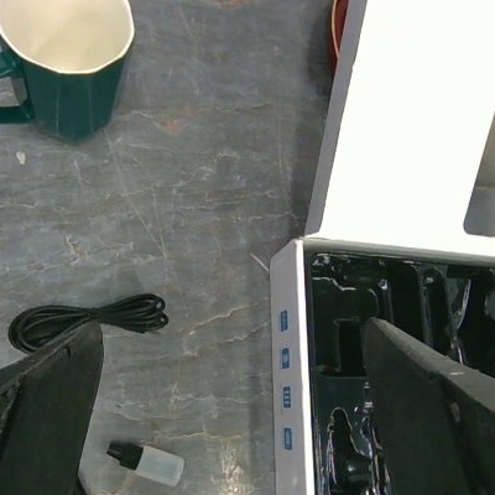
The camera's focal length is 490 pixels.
The green mug is the target. Which way does the black tray located at (x=494, y=319) have to move in the image to reach it, right or left?
left
Is the small bottle thinner than 1 centimetre across? Yes or no?
No
If the robot picked up the small bottle and carried it over to the box located at (x=474, y=152), would it move up or down in the image?
up
On the image's horizontal axis, does the green mug fall left or right of the small bottle?
left
Which way along the image's horizontal axis does the box located at (x=474, y=152) need to go to meet the green mug? Reply with left or right.
left
Compared to the small bottle, which way vertically is the black tray located at (x=494, y=319) in the image, down or up?
up
Direction in the image for moving the black tray located at (x=494, y=319) to the green mug? Answer up or down.
up
